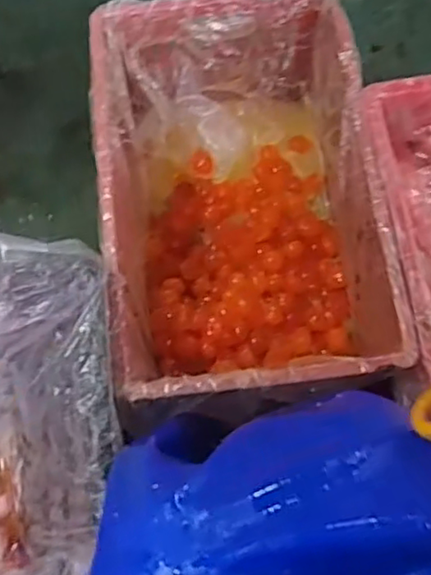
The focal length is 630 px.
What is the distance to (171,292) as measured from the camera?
0.80 meters

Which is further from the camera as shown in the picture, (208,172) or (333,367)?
(208,172)

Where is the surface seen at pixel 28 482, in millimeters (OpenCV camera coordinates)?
(-195, 202, 674)

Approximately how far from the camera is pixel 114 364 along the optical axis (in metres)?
0.61

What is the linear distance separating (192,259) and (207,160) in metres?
0.14

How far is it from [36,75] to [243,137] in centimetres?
33.4

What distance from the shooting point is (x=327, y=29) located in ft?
2.32

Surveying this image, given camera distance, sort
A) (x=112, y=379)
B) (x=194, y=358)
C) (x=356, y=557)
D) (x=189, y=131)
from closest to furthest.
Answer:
(x=356, y=557) → (x=112, y=379) → (x=194, y=358) → (x=189, y=131)

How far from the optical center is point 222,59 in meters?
0.75

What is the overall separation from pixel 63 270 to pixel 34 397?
5.14 inches

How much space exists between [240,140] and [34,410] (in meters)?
0.45

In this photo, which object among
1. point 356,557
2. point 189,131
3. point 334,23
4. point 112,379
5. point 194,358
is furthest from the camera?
point 189,131

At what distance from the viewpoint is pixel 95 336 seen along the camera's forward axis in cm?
59.4

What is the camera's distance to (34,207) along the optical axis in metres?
0.91

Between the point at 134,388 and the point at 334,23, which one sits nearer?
the point at 134,388

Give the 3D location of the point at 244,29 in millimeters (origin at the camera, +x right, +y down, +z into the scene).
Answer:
(34, -307, 726)

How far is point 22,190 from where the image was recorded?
90.9cm

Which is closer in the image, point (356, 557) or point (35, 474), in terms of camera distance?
point (356, 557)

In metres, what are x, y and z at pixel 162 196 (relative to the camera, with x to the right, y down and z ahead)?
(-0.075, -0.130, 0.891)

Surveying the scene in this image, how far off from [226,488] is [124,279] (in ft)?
0.93

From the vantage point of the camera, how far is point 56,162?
914mm

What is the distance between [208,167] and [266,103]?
0.12 m

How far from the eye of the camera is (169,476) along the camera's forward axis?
43.9 cm
